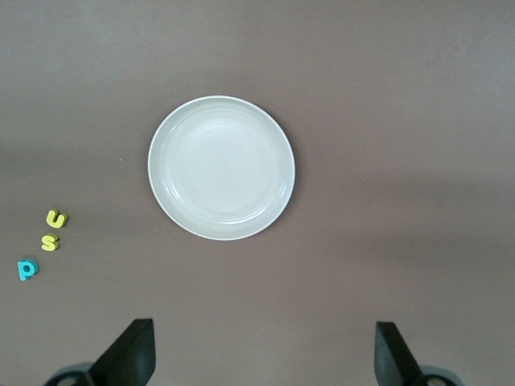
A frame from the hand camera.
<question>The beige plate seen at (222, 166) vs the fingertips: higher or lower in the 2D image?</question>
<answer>The beige plate seen at (222, 166) is higher in the 2D image.</answer>
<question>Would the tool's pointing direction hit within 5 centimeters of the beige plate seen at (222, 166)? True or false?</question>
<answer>false</answer>
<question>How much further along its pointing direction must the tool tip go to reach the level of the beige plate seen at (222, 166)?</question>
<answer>373 millimeters more.</answer>
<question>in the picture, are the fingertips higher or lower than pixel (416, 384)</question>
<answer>In the picture, the fingertips appear higher than pixel (416, 384).</answer>
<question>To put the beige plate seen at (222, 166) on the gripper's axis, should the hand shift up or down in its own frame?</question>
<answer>You'd move up.</answer>
